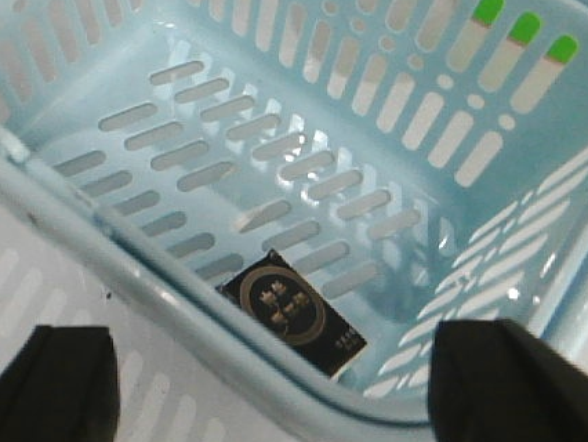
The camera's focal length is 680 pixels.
pixel (377,206) depth:
42 cm.
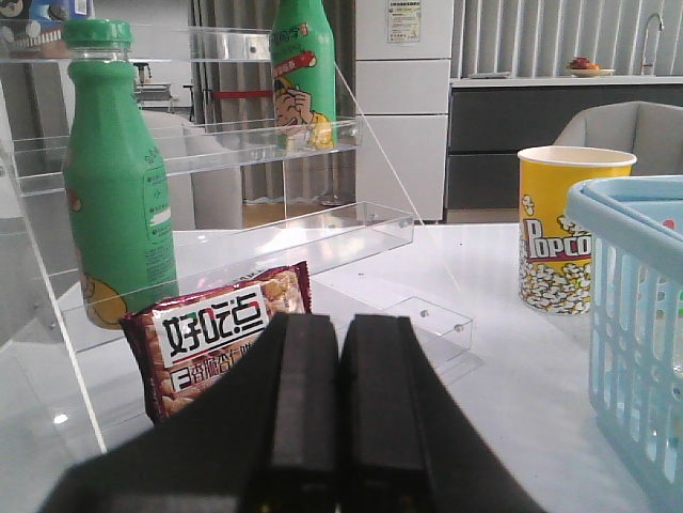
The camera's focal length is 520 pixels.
pixel (429,271) depth:
73 cm.
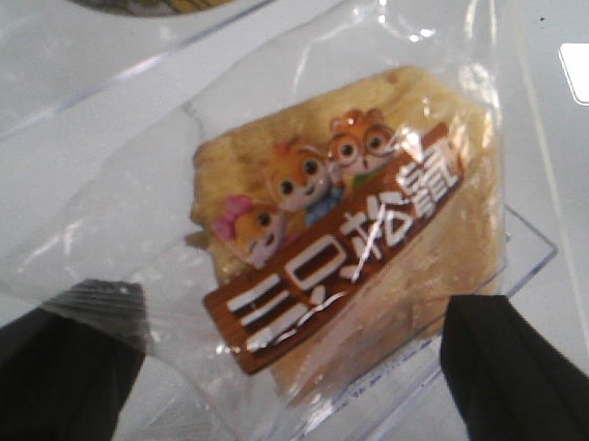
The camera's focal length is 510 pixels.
pixel (316,133) depth:
11 cm.
